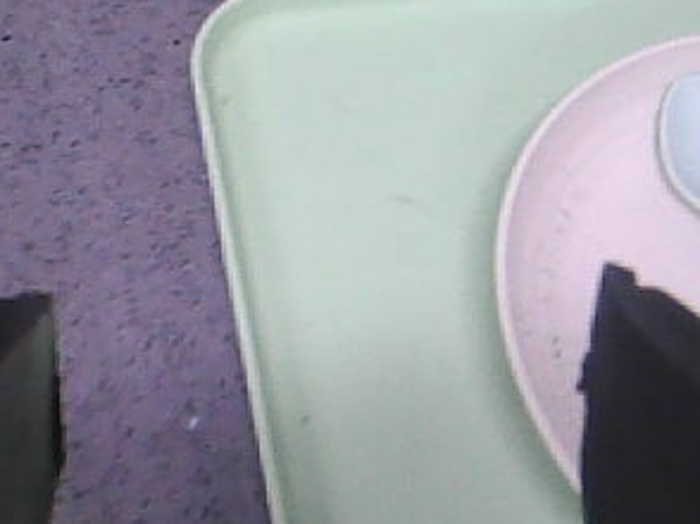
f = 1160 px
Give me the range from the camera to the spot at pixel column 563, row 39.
approx. 40.0cm

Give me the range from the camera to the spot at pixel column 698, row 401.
approx. 9.5cm

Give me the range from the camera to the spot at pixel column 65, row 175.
approx. 36.1cm

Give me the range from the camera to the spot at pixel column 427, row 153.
approx. 37.4cm

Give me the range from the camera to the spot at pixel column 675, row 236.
approx. 36.7cm

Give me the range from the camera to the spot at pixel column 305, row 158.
approx. 37.0cm

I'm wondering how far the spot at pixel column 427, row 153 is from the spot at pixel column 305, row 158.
approx. 3.9cm

